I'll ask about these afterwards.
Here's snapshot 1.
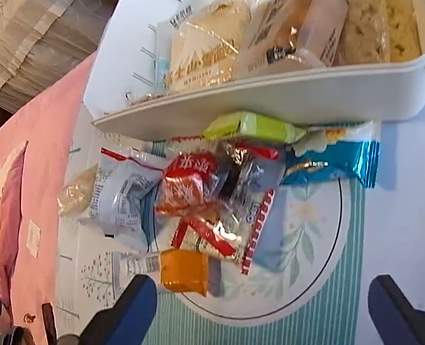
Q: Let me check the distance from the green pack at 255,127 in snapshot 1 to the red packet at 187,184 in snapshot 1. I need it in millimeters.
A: Somewhere around 62mm.
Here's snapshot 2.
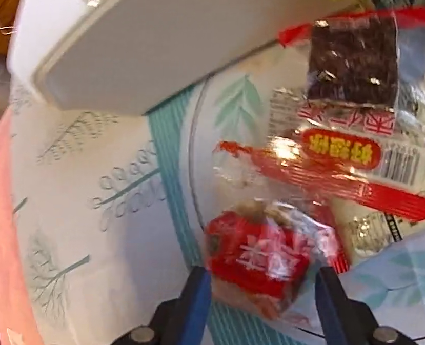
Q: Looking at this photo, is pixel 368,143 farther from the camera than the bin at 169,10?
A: No.
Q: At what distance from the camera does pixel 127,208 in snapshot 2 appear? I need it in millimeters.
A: 148mm, roughly.
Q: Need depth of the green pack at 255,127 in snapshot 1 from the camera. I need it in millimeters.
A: It's 201mm away.
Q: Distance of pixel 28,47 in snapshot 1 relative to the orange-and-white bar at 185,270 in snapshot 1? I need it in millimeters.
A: It comes to 1761mm.
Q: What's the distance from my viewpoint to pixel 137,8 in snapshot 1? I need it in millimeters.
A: Roughly 353mm from the viewpoint.
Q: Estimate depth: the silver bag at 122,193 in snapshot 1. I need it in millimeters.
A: Around 286mm.
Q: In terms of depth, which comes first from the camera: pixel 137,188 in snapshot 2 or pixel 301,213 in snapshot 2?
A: Pixel 301,213 in snapshot 2 is nearer.
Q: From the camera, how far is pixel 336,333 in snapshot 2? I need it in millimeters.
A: 70mm from the camera.
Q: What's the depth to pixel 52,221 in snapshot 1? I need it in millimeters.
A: I'd estimate 792mm.
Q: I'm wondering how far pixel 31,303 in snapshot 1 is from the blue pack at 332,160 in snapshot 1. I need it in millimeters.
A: The distance is about 944mm.
